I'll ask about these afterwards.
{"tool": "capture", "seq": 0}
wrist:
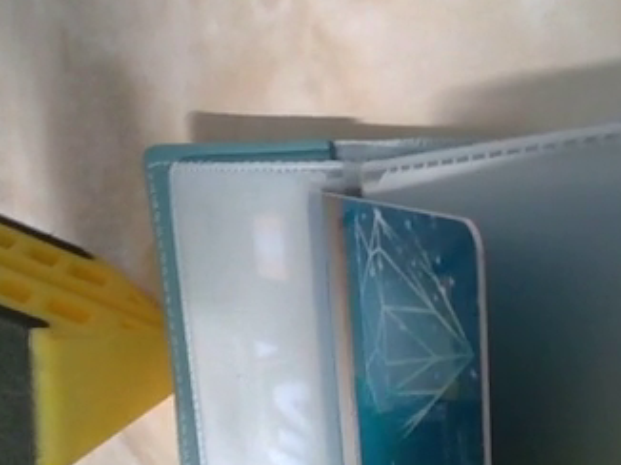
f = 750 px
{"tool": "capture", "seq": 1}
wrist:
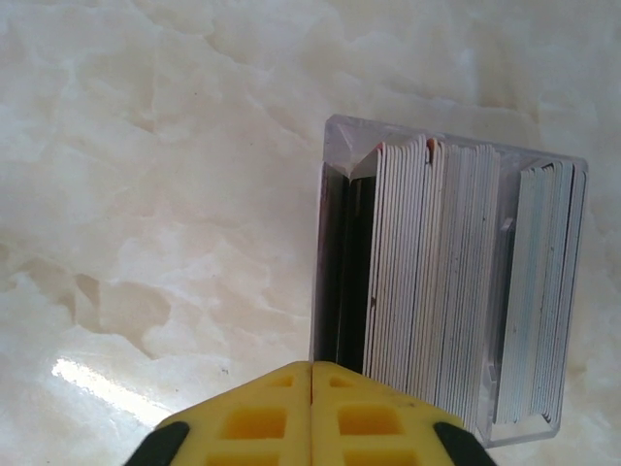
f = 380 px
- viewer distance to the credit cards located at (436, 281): 0.101 m
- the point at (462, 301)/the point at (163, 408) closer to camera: the point at (462, 301)
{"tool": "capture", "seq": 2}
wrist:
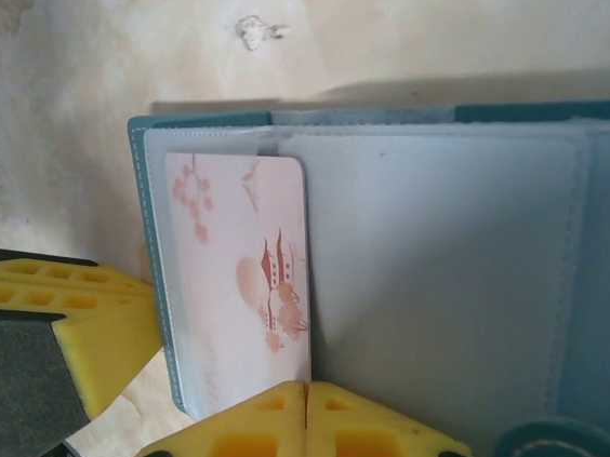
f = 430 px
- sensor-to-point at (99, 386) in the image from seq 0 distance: 0.166 m
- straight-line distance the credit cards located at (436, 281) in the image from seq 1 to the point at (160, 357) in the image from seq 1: 0.121 m
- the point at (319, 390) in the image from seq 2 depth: 0.084 m
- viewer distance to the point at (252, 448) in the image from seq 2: 0.070 m
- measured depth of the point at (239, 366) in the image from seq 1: 0.167 m
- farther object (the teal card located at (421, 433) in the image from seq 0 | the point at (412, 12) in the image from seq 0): the point at (412, 12) in the image from seq 0
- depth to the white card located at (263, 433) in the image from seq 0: 0.136 m
